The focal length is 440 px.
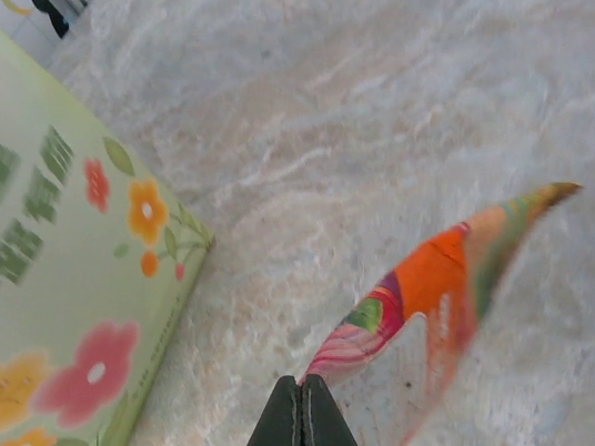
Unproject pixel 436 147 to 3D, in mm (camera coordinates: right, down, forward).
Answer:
(108, -59, 341)

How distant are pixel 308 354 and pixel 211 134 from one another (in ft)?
0.80

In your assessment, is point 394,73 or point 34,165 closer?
point 34,165

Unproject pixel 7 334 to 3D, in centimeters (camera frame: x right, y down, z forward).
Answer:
(-12.6, 4.9, 18.4)

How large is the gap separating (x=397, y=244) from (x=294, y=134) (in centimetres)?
14.7

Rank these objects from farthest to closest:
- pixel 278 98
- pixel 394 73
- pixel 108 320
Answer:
pixel 278 98, pixel 394 73, pixel 108 320

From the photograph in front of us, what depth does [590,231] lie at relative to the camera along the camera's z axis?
0.899 ft

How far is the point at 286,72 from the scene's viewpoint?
0.44 metres

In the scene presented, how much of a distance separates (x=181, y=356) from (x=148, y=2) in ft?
1.66

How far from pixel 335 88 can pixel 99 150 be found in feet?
0.80

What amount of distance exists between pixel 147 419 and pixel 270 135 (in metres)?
0.26

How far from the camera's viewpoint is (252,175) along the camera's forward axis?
391 millimetres

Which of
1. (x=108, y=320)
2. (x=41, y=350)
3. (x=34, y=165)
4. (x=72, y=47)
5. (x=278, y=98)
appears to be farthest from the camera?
(x=72, y=47)

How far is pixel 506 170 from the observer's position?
312 mm

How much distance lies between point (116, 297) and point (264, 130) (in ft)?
0.73

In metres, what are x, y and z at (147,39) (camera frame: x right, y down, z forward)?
(-0.193, -0.236, 0.561)

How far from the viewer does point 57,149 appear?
0.19 metres

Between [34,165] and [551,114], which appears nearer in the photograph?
[34,165]

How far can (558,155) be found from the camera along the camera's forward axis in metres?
0.30

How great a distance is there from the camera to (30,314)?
0.19m

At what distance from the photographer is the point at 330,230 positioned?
0.34 metres

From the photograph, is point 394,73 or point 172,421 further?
point 394,73

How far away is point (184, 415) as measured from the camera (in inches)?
12.00
